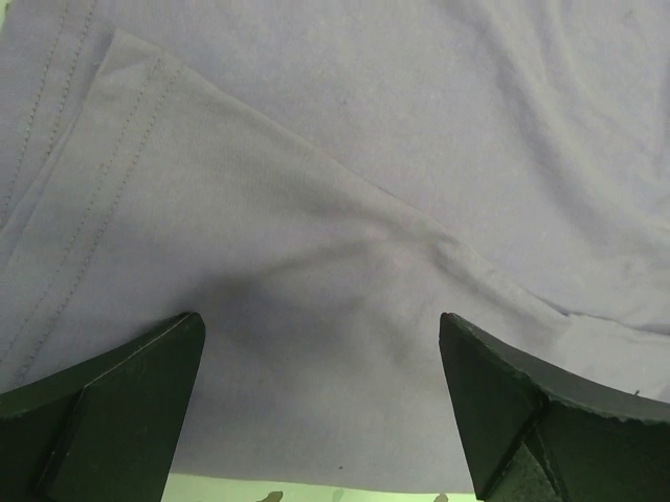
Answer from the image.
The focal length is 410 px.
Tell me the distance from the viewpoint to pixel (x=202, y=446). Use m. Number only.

0.156

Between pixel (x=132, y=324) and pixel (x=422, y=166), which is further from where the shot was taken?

pixel (x=422, y=166)

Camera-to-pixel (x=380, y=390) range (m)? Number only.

0.190

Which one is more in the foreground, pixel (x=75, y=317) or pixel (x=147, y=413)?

pixel (x=147, y=413)

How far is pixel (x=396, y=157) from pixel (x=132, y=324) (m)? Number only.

0.127

